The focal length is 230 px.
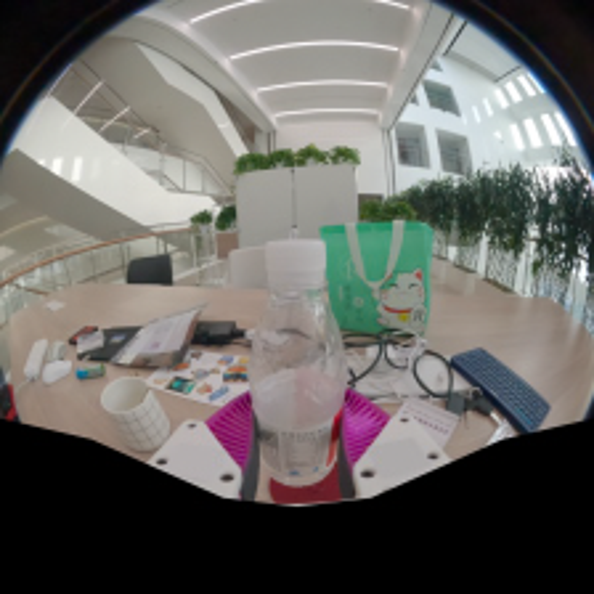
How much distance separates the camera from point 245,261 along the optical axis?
0.942 meters

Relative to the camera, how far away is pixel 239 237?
9.331 ft

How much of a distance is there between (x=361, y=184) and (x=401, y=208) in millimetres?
3910

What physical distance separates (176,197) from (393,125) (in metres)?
5.744

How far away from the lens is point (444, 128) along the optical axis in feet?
12.598

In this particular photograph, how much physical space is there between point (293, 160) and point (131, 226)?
2.956 m

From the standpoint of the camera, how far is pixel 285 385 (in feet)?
0.290

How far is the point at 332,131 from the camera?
17.616 feet

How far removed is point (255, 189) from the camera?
103.59 inches

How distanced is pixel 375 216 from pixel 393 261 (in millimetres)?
2360

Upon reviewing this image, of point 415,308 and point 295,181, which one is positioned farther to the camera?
point 295,181

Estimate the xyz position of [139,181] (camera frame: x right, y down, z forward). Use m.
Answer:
(-2.770, -1.984, 2.916)

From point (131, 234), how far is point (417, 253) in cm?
444.2

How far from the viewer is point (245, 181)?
262.3cm

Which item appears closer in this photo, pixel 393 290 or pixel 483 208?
pixel 393 290

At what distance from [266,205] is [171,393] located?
269.2 cm

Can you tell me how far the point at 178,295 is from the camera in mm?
796

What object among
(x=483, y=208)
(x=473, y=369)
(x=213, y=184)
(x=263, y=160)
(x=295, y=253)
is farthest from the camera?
(x=213, y=184)

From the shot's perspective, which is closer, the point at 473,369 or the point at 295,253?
the point at 295,253

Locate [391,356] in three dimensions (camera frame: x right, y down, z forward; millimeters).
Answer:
(156, 103, 360)

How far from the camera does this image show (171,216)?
3920 millimetres

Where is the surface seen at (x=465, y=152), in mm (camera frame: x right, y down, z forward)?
(4359, -3740, 3838)

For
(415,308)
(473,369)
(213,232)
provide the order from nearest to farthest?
(473,369) → (415,308) → (213,232)
